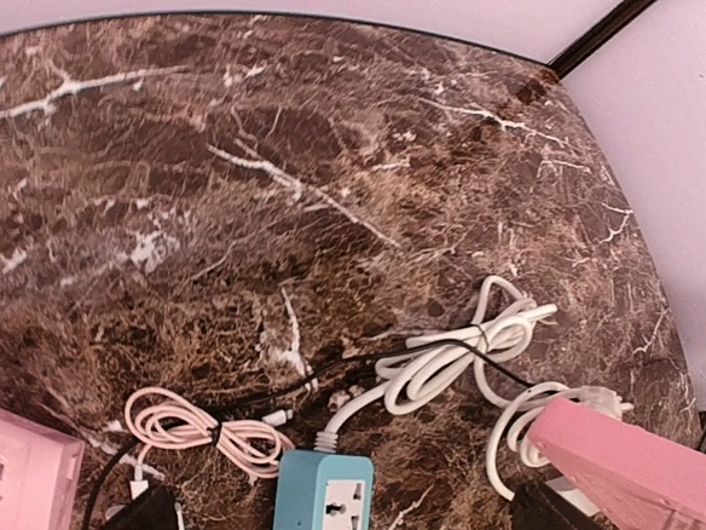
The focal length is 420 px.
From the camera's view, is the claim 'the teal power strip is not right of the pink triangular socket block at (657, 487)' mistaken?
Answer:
No.
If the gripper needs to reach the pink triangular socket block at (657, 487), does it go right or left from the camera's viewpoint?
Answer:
Right.
